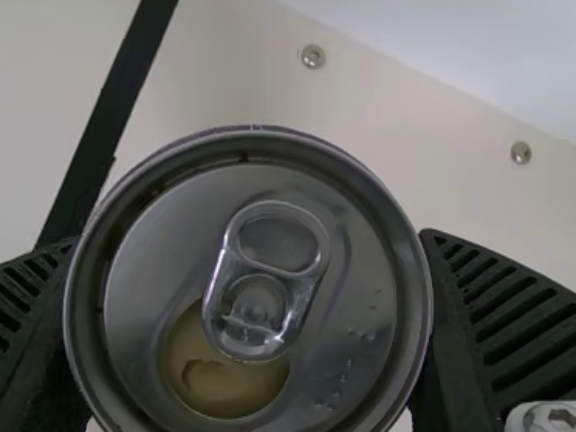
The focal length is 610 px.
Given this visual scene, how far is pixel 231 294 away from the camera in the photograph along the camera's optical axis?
0.294 ft

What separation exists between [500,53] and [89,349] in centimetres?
27.6

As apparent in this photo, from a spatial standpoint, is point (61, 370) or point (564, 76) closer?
point (61, 370)

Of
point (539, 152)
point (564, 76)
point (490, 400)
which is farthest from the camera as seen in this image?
point (539, 152)

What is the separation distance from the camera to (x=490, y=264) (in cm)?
10.4

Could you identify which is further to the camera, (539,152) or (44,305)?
(539,152)

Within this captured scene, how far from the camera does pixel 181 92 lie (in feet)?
1.062

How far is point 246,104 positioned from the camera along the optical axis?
13.01 inches

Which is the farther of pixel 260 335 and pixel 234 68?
pixel 234 68

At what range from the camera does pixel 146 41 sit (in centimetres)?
32.2

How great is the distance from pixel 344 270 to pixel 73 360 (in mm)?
42

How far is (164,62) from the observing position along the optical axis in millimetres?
323

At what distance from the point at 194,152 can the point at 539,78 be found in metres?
0.273

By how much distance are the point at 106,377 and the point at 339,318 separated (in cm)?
3.6

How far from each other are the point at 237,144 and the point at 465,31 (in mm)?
241

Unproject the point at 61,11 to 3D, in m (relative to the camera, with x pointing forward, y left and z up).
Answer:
(0.313, 0.117, 0.105)

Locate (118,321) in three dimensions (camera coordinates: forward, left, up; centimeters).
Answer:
(9.1, 2.5, -1.6)

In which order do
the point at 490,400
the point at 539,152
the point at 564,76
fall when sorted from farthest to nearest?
the point at 539,152 > the point at 564,76 > the point at 490,400

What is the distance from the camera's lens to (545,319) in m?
0.087

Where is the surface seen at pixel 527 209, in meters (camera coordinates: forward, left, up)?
(0.363, -0.144, 0.004)

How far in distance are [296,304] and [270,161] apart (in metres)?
0.022

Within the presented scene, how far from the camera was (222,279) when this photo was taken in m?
0.090

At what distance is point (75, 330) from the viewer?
3.55 inches
